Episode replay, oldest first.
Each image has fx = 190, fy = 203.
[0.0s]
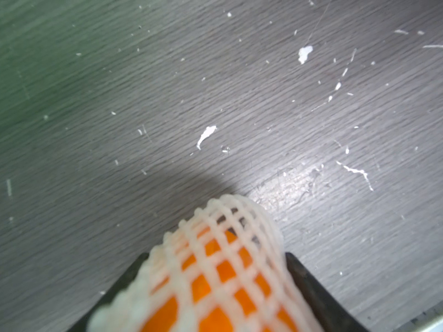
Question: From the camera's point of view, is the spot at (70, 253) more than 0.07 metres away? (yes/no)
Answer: yes

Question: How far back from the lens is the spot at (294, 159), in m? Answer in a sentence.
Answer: The depth is 0.117 metres.

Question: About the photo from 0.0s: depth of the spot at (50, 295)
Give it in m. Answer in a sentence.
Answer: I'd say 0.104 metres.

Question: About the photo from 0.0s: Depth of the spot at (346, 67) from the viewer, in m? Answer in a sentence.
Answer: It's about 0.115 metres away.

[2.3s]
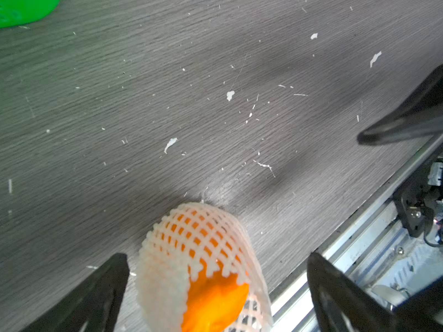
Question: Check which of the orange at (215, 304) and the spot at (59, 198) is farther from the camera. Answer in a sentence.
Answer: The spot at (59, 198) is the more distant one.

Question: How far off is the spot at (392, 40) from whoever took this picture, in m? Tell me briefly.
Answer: Maybe 0.284 metres.

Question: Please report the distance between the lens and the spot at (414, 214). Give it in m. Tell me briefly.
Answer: 0.279 metres or so.

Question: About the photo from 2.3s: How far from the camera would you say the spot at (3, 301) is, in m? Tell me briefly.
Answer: Depth: 0.121 metres.

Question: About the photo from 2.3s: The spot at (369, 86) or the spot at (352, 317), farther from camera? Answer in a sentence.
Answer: The spot at (369, 86) is further away.

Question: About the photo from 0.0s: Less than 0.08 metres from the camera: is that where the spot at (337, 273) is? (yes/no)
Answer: no

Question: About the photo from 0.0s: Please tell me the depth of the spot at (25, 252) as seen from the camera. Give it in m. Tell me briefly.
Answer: 0.100 metres, roughly.

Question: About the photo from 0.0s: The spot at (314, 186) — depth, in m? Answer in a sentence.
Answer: It's about 0.121 metres away.

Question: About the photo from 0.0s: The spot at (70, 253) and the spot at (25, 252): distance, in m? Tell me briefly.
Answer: About 0.023 metres, straight-line.

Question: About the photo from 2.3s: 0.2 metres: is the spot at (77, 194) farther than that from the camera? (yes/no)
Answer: no

